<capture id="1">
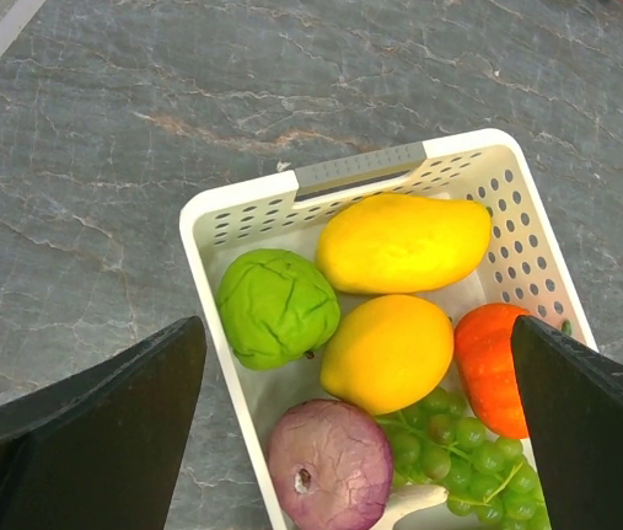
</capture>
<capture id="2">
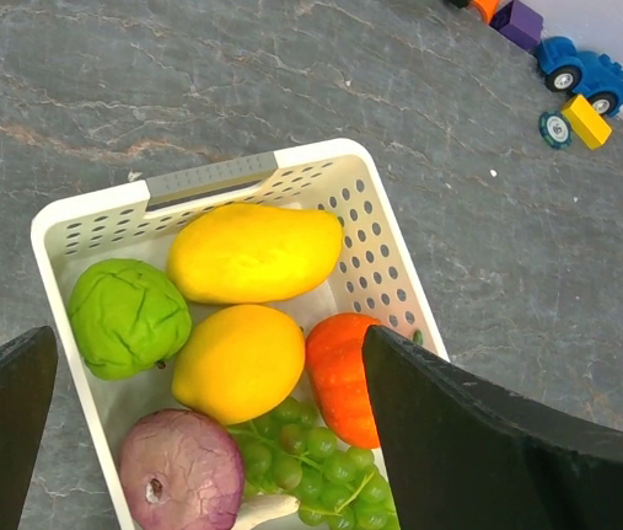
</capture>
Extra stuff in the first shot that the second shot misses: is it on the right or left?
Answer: Left.
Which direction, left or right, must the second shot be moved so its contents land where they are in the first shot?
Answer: Right.
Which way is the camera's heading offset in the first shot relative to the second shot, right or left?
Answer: Left.
